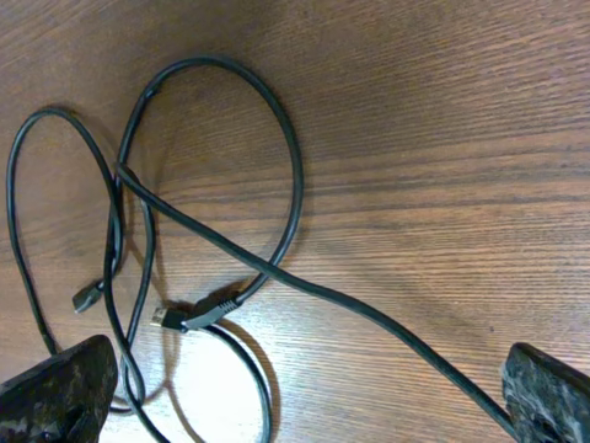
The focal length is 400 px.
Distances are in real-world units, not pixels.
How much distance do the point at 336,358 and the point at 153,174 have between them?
6.80 inches

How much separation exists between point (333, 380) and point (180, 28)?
0.757 feet

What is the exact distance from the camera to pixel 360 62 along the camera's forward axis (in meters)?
0.192

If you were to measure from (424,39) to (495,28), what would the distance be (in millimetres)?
29

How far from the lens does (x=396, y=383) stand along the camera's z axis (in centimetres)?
20.9

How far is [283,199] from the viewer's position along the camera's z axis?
228 millimetres

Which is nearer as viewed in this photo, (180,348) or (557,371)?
(557,371)

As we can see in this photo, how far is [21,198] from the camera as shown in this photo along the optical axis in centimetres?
37.8

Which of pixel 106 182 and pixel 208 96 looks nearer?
pixel 208 96

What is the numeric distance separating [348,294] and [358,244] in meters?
0.029

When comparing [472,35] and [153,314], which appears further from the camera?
[153,314]

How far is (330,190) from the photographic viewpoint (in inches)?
8.30

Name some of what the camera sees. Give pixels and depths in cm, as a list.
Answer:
- plug (204,311): 26.4 cm

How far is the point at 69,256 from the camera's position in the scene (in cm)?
35.1

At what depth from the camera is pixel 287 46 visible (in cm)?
21.1

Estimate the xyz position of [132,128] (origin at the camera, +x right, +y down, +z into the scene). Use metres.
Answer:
(-0.112, -0.064, 0.279)

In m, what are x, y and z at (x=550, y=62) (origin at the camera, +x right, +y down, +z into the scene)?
(0.101, -0.063, 0.152)

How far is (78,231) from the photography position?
339mm
